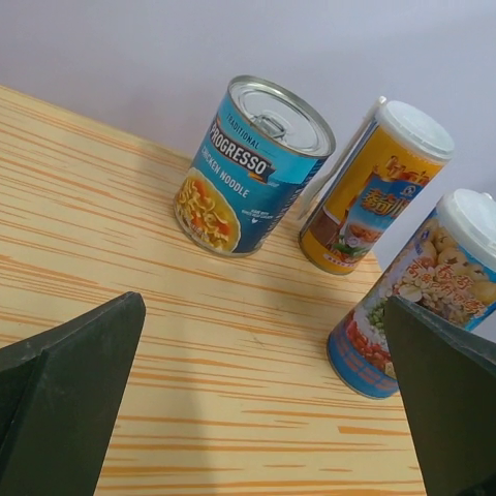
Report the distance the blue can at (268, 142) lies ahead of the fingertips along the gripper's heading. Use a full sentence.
The forward distance from the fingertips along the tool axis to the blue can at (268, 142) is 5.1 inches.
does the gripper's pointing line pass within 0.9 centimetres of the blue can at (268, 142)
No.
